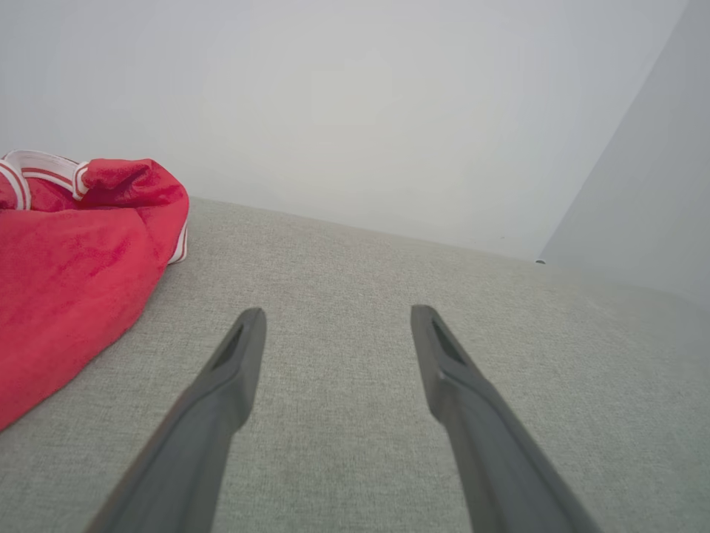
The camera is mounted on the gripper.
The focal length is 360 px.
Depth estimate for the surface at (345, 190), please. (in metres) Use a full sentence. From the lens, the surface at (345, 190) is about 0.658 m away.
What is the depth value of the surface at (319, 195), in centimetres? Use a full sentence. The z-distance from the camera to the surface at (319, 195) is 65.5 cm.
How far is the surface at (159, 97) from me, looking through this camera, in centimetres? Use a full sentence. The distance between the lens and the surface at (159, 97) is 52.2 cm.
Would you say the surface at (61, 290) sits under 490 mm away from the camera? Yes
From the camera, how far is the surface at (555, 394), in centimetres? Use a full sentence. The distance between the lens and the surface at (555, 394) is 28.2 cm.
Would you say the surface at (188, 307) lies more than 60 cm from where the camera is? No
